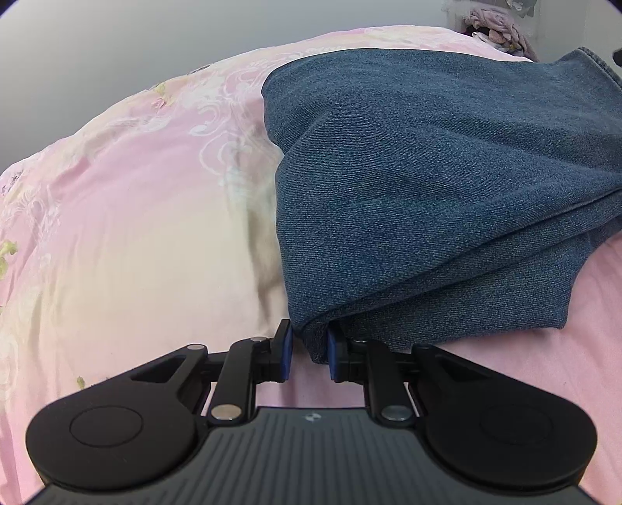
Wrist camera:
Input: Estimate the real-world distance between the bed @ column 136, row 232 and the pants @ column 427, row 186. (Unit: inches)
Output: Approximately 9.7 inches.
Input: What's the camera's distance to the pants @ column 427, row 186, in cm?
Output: Approximately 12.7 centimeters.
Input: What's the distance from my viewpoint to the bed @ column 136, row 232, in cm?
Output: Approximately 23.5 centimeters.
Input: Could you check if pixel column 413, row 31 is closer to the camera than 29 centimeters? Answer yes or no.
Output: No.
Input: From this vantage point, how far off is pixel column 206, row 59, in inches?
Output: Approximately 47.9 inches.
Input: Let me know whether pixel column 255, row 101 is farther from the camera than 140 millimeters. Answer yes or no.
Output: Yes.
